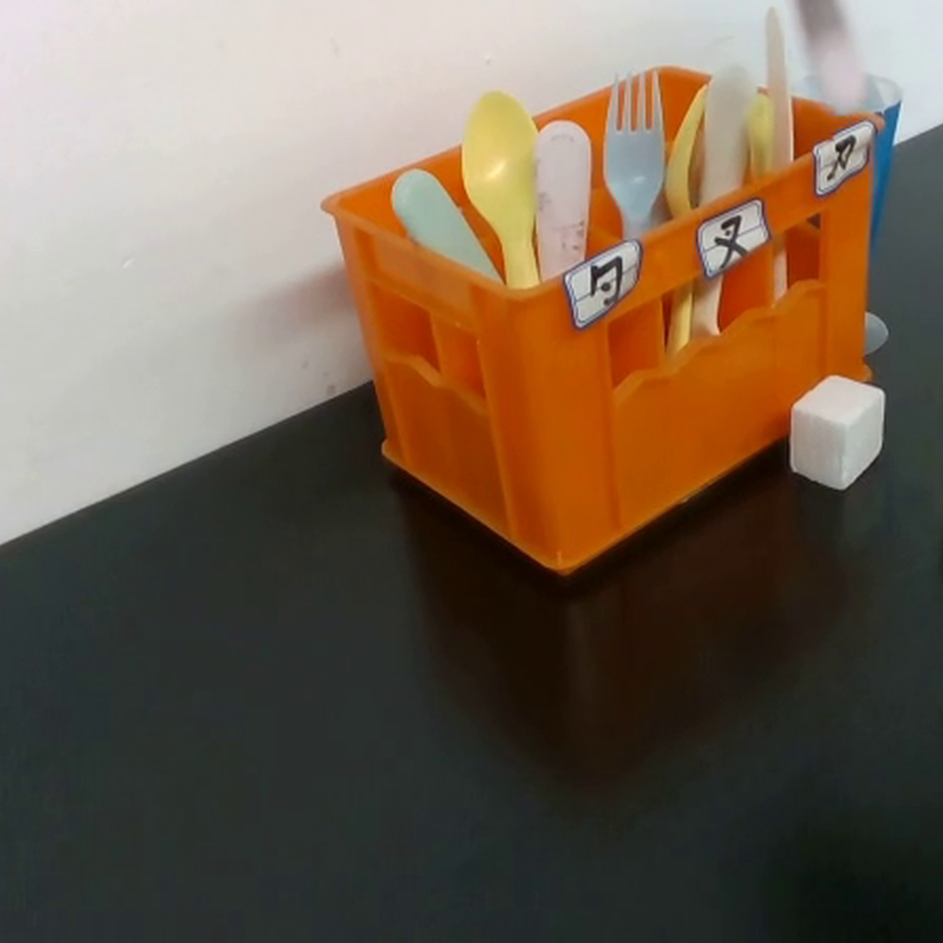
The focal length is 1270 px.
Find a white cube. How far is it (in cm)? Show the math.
Pixel: (838, 416)
Edges: (837, 376), (837, 488)
Size in the image = 488 - 376 = 112 px
Real size: about 5.0 cm
Distance from the camera = focal length * real size / size in the image = 1270 * 5.0 / 112 = 56.7 cm
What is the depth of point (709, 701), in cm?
45.5
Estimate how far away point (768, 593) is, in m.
0.50
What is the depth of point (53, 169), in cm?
54.1
